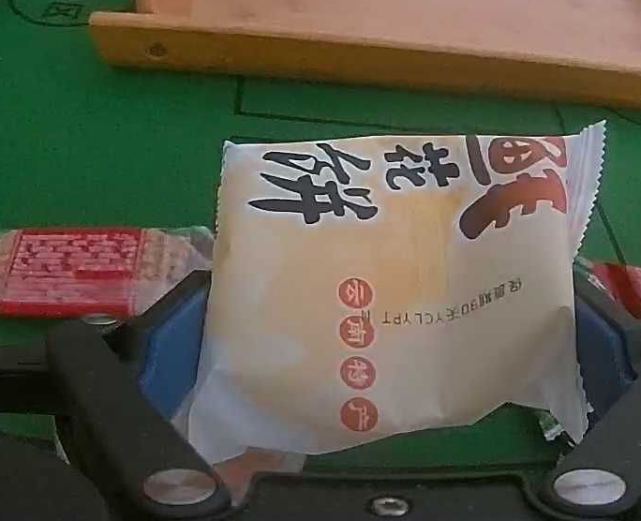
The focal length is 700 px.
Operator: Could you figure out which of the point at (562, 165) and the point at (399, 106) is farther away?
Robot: the point at (399, 106)
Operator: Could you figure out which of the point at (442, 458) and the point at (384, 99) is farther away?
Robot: the point at (384, 99)
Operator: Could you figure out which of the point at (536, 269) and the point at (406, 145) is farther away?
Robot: the point at (406, 145)
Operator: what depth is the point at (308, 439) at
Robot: 0.141 m
